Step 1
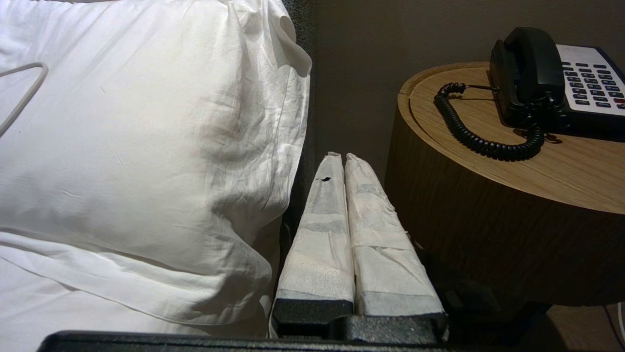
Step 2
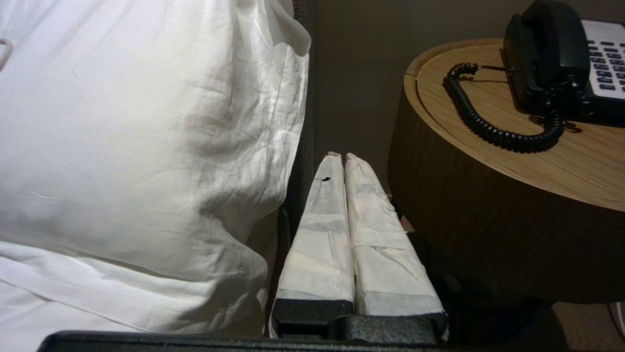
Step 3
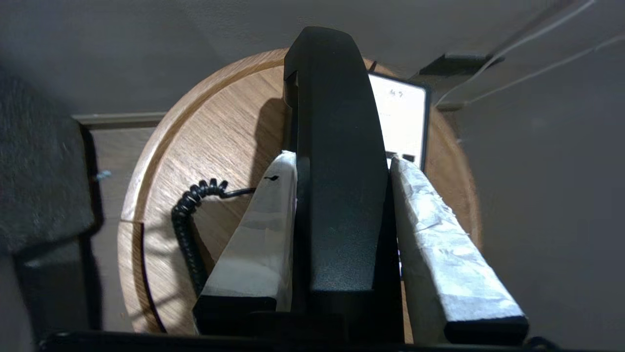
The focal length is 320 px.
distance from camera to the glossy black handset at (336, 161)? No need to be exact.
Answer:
108 millimeters
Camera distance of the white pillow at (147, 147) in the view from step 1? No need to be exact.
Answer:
262 millimeters
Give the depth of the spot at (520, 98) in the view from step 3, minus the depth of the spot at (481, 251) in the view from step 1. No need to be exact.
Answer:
547 millimeters
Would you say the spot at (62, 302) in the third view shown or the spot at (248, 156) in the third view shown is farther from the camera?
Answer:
The spot at (62, 302) in the third view shown
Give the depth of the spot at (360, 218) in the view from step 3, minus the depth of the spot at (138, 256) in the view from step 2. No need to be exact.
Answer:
-125 millimeters
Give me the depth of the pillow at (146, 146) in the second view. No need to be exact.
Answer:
234 millimeters
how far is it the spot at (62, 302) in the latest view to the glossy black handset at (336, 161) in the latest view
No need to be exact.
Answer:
691 millimeters
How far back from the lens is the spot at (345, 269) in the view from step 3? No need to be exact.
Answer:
91 millimeters
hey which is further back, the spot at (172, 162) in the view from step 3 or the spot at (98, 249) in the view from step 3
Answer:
The spot at (98, 249) in the view from step 3
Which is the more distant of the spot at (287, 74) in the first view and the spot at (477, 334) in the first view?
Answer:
The spot at (477, 334) in the first view
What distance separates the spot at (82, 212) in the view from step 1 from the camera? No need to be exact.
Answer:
246 millimeters
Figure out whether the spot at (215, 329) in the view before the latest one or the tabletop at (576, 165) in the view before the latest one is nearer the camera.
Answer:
The spot at (215, 329) in the view before the latest one
